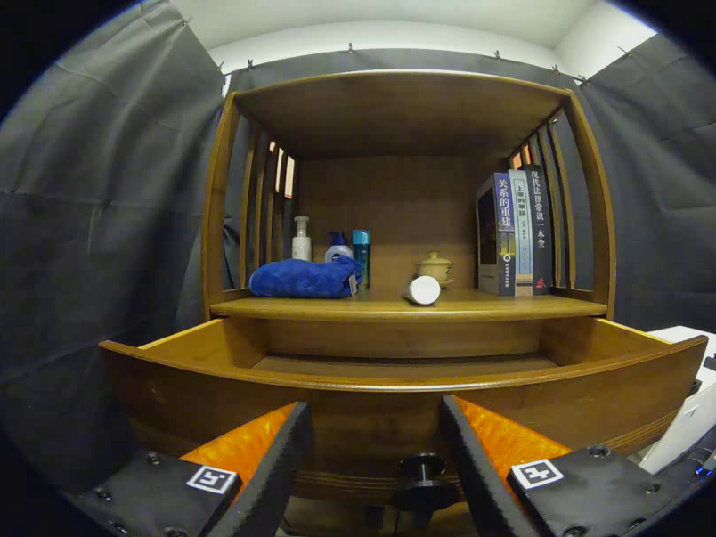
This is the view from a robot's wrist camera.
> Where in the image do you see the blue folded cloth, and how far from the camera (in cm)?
(305,278), 47.5 centimetres
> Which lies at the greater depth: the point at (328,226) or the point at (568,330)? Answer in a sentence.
My answer is the point at (328,226).
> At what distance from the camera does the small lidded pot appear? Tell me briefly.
Close to 59.9 centimetres.
